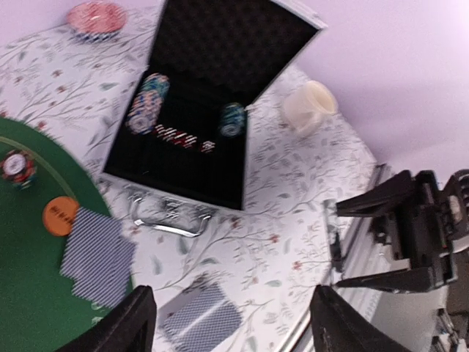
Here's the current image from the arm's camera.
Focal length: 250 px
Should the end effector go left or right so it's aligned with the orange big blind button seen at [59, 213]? left
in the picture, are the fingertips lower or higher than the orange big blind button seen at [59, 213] lower
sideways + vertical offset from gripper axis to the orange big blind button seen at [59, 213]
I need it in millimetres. 212 left, then 66 down
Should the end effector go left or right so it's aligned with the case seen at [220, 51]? left
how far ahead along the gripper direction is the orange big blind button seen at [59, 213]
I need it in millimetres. 144
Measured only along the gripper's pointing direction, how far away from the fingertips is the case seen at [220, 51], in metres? 0.334
